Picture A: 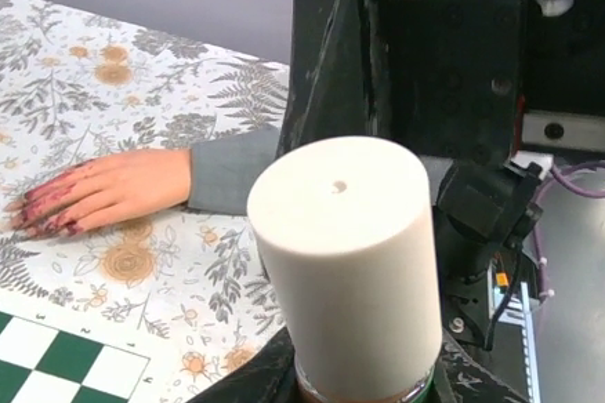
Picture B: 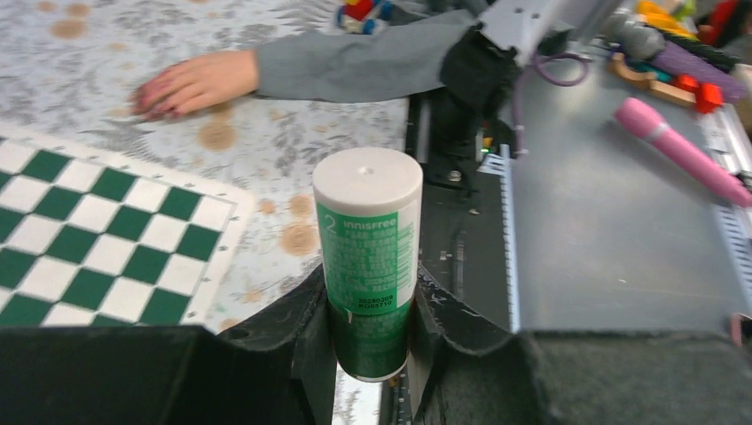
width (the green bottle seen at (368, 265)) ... 2.2 cm
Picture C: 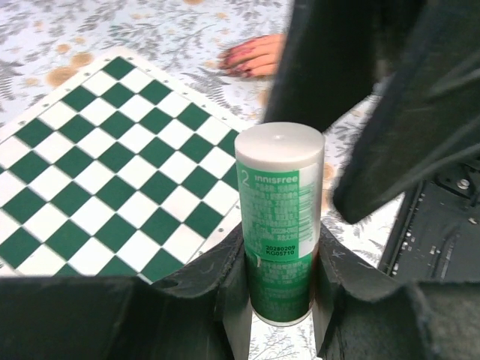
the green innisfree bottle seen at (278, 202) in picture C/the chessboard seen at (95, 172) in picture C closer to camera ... The green innisfree bottle
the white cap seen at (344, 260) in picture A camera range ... 6.8 cm
